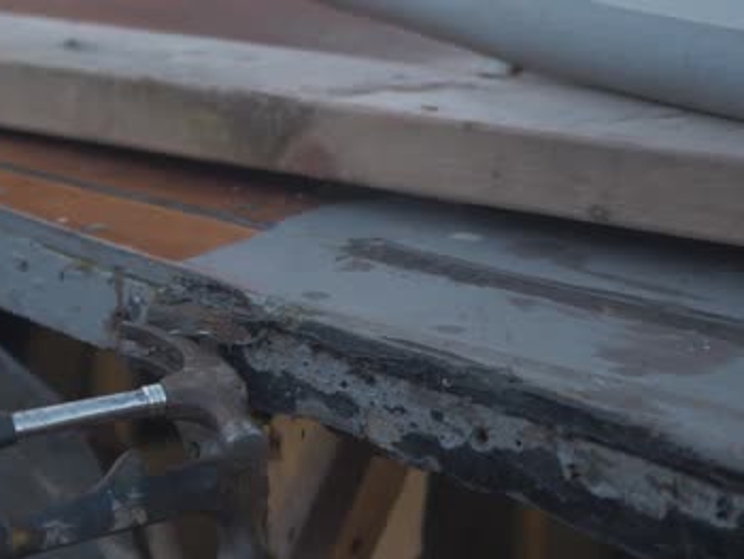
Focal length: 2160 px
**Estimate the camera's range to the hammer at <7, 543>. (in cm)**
That's 99.0 cm.

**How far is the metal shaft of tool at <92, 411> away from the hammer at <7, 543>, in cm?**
Just about 7.7 cm.

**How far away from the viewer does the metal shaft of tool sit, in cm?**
Looks like 102.0 cm.

